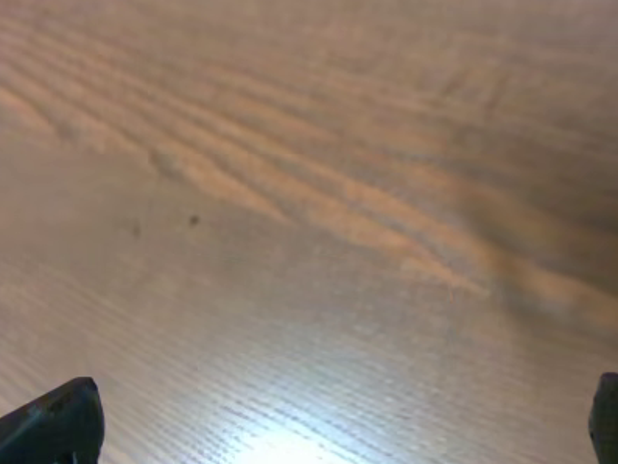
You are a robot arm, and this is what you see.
- Depth reading at the surface at (x=497, y=263)? Reply in plain English.
- 22.8 centimetres, roughly.
- Could you estimate how far the surface at (x=176, y=391) is from the camera? Reply in plain English.
- About 26.8 centimetres.
- From the surface at (x=324, y=407), how far is the surface at (x=436, y=186)? Reply in plain English.
- About 12.0 centimetres.
- How far into the scene is the surface at (x=324, y=407), counting from the camera? Reply in plain English.
- I'd estimate 24.0 centimetres.
- How much is the distance from the surface at (x=176, y=391) to the surface at (x=497, y=263)? Reply in plain English.
- Looks like 17.5 centimetres.
- Tell me the distance from the viewpoint to the surface at (x=533, y=11). Reply in plain English.
- It's 25.1 centimetres away.
- Tell me which of the surface at (x=170, y=179) and the surface at (x=436, y=186) sits nearer to the lens. Reply in plain English.
- The surface at (x=436, y=186).
